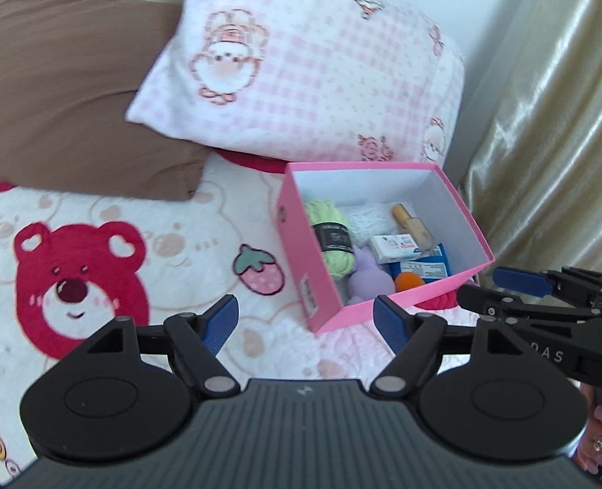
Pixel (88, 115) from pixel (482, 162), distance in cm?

88.2 cm

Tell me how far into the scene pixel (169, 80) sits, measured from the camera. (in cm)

33.9 cm

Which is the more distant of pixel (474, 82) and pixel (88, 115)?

Pixel (474, 82)

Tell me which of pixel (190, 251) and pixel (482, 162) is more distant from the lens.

Pixel (482, 162)

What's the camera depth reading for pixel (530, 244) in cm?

63.0 cm

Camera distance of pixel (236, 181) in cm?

46.2 cm

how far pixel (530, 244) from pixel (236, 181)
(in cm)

77.6 cm

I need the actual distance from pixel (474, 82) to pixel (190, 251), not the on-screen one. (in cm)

98.6 cm

